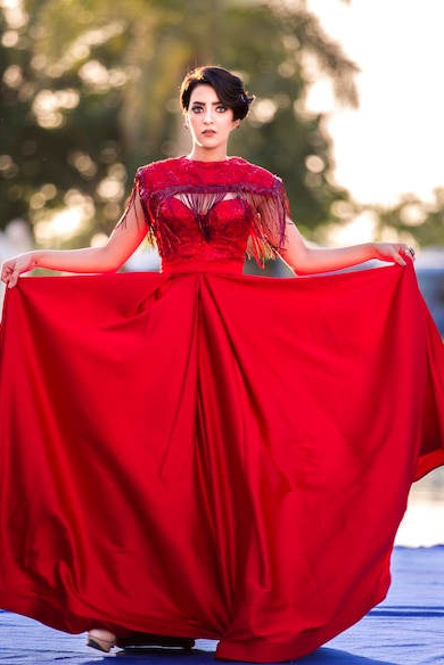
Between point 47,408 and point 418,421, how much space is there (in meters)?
1.14

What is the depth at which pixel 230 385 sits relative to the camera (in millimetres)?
4617

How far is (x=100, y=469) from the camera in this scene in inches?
182

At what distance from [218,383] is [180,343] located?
0.56 feet

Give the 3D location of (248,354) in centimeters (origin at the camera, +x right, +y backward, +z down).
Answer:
(8, -468, 7)

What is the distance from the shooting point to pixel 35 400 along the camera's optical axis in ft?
15.4

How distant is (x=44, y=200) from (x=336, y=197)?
7.71 meters

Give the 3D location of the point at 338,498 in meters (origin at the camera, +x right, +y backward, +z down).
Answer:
(0.35, -4.62, 0.50)

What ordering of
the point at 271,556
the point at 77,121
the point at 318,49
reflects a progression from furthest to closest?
the point at 77,121 > the point at 318,49 > the point at 271,556

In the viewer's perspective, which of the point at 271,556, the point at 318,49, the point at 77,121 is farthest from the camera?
the point at 77,121

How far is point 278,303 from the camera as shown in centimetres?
478

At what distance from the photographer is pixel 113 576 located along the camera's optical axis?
4589 mm

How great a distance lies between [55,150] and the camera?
39.4 m

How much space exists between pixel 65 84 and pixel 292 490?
116ft

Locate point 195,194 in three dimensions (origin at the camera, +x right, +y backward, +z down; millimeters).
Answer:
(-85, -4839, -438)

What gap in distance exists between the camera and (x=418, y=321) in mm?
4815

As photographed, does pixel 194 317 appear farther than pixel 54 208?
No

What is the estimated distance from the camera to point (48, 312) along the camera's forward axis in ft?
15.6

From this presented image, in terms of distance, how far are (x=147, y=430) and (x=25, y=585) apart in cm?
59

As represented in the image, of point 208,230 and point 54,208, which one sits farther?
point 54,208

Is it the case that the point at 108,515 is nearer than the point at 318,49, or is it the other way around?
the point at 108,515

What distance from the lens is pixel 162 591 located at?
4580 millimetres

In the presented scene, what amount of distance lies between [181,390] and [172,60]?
21.1 m
